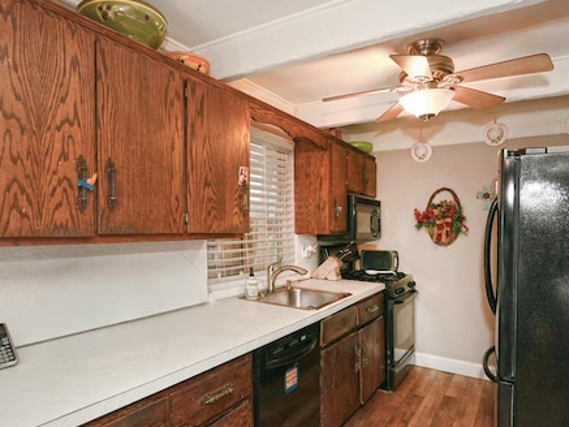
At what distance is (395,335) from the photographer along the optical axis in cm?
321

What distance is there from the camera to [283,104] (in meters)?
3.38

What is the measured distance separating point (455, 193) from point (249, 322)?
2.60 meters

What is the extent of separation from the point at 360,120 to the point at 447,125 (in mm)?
989

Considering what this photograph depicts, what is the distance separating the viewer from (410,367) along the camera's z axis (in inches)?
147

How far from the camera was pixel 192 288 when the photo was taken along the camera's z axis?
2.20 m

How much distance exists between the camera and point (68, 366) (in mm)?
1258

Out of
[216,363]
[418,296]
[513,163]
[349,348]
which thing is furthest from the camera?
[418,296]

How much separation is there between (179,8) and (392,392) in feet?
10.3

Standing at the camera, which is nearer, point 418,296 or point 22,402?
point 22,402

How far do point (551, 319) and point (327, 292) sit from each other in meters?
1.43

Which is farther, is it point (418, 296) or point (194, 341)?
point (418, 296)

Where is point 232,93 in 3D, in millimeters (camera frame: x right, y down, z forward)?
(-285, -644, 2067)

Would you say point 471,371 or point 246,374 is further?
point 471,371

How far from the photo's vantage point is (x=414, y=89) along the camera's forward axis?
256 cm

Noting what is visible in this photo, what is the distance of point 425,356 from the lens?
149 inches

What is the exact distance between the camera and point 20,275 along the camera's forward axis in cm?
144

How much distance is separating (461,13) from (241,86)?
1587mm

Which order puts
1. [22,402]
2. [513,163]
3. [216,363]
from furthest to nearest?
[513,163] → [216,363] → [22,402]

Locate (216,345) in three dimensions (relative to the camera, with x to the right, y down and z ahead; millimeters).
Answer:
(-277, 538, 1512)

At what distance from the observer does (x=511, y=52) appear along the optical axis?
2549mm

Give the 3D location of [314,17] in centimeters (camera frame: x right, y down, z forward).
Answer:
(15, -101, 203)

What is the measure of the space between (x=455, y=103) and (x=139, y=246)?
261 centimetres
